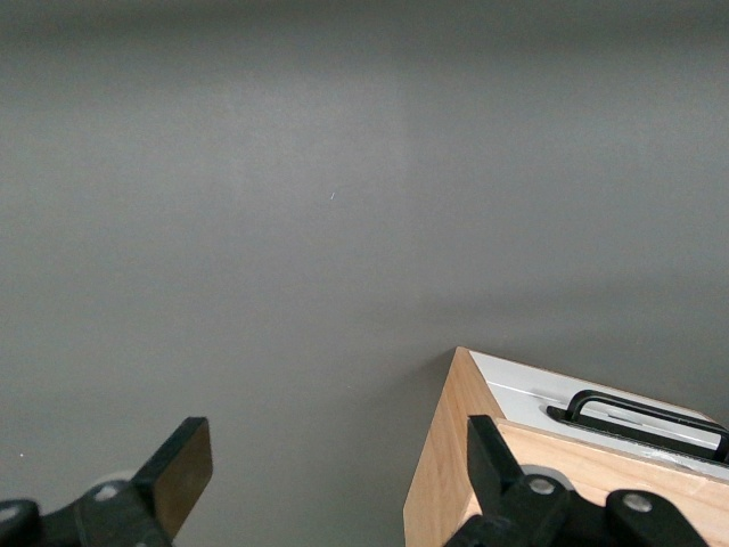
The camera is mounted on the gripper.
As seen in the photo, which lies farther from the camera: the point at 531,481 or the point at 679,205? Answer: the point at 679,205
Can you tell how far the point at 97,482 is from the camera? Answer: about 63.9 cm
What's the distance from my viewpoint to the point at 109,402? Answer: about 61.7 cm
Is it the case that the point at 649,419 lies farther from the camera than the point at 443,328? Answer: no
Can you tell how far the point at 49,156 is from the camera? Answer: about 56.2 cm
